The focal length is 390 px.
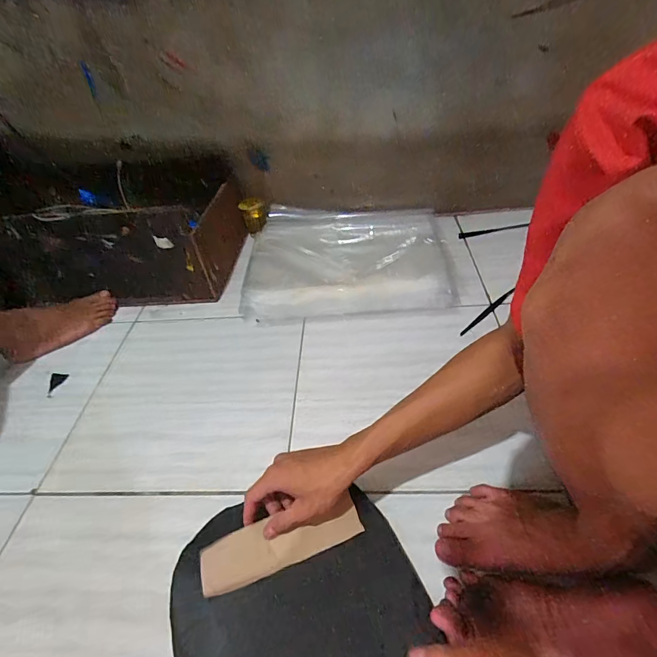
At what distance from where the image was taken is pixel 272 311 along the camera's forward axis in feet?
2.73

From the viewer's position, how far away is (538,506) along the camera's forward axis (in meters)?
0.50

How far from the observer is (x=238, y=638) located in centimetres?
41.0

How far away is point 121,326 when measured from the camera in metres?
0.86

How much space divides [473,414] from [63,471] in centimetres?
63.0

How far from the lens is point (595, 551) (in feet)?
1.39

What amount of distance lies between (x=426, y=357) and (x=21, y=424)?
740 millimetres

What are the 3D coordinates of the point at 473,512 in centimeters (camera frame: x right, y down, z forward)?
(18.9, 24.0, 50.8)

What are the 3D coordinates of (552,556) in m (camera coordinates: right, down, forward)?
(0.255, 0.259, 0.444)

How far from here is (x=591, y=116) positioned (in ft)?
0.79

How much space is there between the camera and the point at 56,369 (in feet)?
2.59

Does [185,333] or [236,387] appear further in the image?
[185,333]

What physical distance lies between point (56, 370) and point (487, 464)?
820mm

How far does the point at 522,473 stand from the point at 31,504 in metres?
0.72

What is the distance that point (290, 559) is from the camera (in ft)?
1.51

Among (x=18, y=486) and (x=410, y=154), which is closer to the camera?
(x=18, y=486)

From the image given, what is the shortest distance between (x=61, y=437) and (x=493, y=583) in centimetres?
69.9

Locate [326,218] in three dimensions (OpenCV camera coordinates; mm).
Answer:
(-6, -287, 1020)

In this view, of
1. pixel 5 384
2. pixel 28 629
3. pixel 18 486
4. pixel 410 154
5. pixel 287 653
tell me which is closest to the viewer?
pixel 287 653

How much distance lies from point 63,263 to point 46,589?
0.61m

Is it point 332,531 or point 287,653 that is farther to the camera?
point 332,531

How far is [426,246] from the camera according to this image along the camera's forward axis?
865 millimetres

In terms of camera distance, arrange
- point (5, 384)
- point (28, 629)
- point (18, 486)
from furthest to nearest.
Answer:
point (5, 384) → point (18, 486) → point (28, 629)
